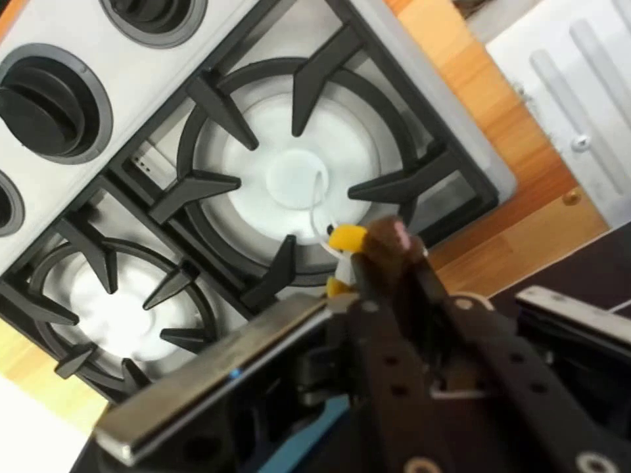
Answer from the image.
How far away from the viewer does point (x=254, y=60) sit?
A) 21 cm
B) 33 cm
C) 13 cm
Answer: A) 21 cm
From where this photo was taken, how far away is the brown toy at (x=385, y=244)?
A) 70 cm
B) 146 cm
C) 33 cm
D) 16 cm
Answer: D) 16 cm
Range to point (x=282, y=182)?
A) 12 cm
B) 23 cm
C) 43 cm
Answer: B) 23 cm
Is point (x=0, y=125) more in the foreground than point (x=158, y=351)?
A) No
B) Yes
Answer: B) Yes
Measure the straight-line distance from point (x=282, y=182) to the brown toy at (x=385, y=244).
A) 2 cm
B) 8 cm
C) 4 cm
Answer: B) 8 cm
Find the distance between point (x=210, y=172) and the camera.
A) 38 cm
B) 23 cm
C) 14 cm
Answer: B) 23 cm
